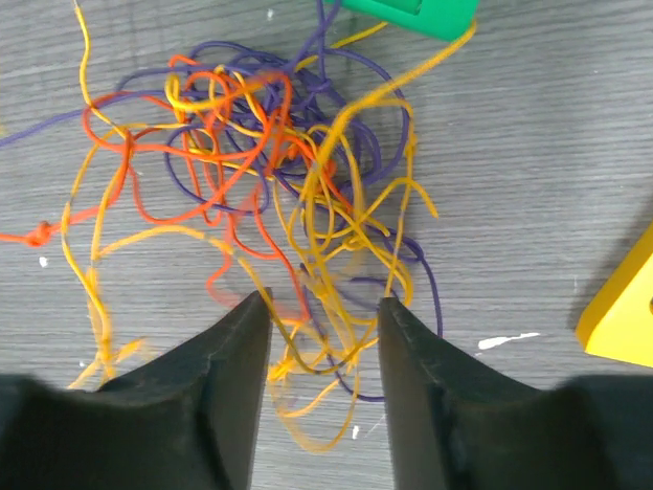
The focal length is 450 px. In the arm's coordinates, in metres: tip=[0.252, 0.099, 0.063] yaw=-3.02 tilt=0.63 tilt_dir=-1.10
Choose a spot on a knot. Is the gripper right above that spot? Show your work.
Knot: at (38, 236)
Spot straight below the gripper: (354, 256)
Gap right in the image: about -0.167 m
Gap up in the image: about -0.002 m
Image right, in the arm's axes = (cos(yaw), sin(yaw)) = (cos(-3.02), sin(-3.02)) = (-0.993, -0.121)
Image up, in the arm's axes = (-sin(yaw), cos(yaw)) = (0.121, -0.993)
Move = gap right * image right + gap up * image up = -0.167 * (-0.993, -0.121) + (-0.002) * (0.121, -0.993) = (0.166, 0.022) m
Goal = tip + move = (0.252, 0.099) + (0.166, 0.022) = (0.418, 0.121) m
Distance to move = sqrt(0.166^2 + 0.022^2) = 0.167 m
Lined up (within 0.02 m)? 0.167 >= 0.02, so no
